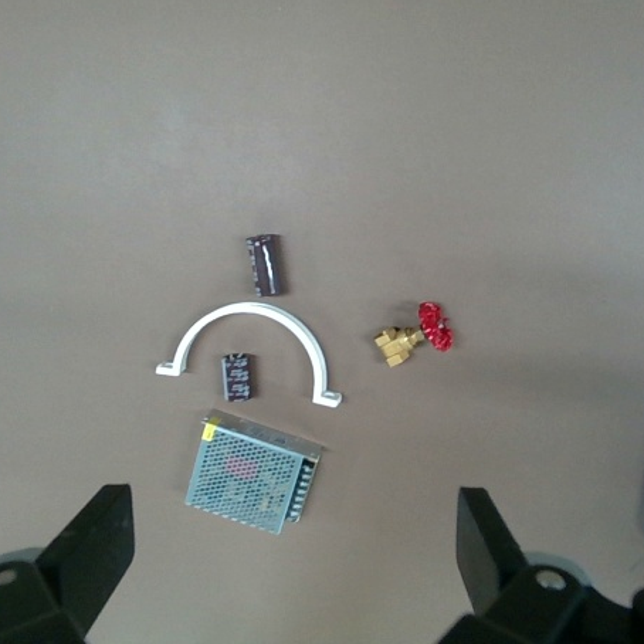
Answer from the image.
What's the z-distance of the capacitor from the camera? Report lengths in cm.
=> Close to 55.6 cm.
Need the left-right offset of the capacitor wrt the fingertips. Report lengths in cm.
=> Should be 5.4 cm to the left.
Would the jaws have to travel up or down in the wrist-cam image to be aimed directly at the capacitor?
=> It's up.
